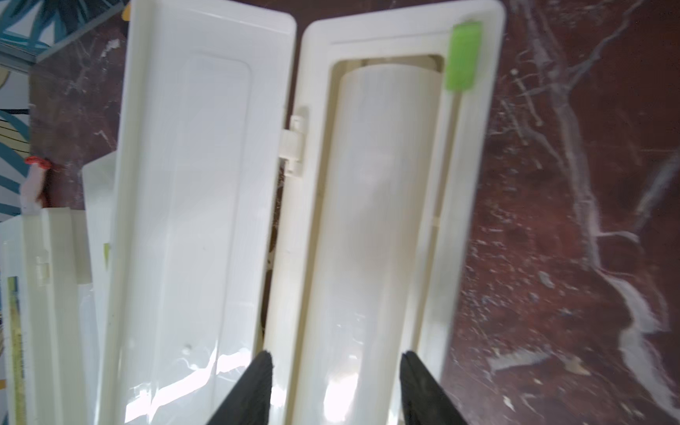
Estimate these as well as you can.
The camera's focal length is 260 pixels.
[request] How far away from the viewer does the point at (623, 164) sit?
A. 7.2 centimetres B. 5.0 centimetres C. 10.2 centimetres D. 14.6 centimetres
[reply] D. 14.6 centimetres
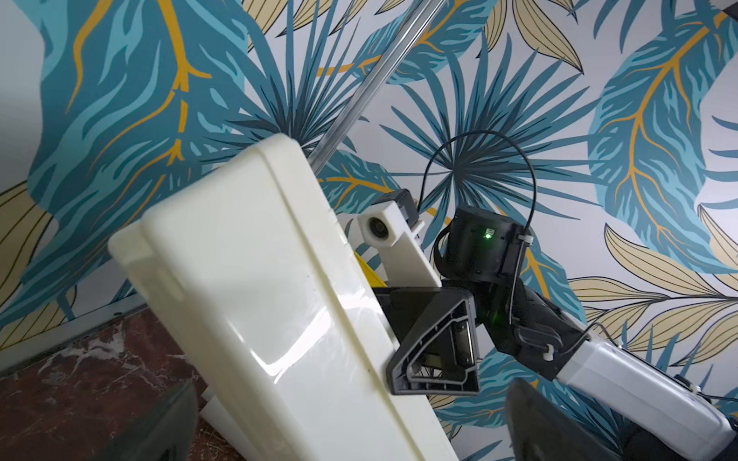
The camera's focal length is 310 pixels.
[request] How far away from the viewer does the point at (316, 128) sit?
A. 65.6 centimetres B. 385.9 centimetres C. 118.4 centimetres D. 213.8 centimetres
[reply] A. 65.6 centimetres
